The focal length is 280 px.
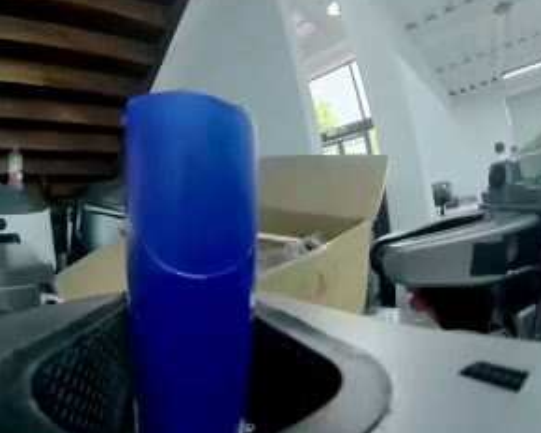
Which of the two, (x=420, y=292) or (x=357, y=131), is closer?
(x=420, y=292)

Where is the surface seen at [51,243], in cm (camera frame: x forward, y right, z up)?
(102.5, -95.7, -16.9)

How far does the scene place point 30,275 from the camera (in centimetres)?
34.7

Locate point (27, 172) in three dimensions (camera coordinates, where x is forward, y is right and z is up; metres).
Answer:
(1.583, -1.809, 0.257)

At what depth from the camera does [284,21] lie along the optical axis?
1.123 metres

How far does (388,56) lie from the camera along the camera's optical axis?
161.9cm

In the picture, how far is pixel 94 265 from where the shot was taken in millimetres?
640

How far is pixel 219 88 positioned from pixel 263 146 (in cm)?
45.4

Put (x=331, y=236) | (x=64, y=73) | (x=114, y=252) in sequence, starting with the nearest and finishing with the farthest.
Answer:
(x=114, y=252) < (x=331, y=236) < (x=64, y=73)

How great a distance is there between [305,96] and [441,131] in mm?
5774

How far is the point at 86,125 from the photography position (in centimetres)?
162.7

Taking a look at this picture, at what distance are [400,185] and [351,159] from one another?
0.860m

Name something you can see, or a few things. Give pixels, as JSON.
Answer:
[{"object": "bottle", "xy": [187, 331]}]

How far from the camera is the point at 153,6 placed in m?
1.298

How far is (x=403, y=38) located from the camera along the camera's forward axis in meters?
2.795

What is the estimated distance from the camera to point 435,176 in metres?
5.913

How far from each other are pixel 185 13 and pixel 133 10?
417mm

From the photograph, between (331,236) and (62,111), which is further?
(62,111)
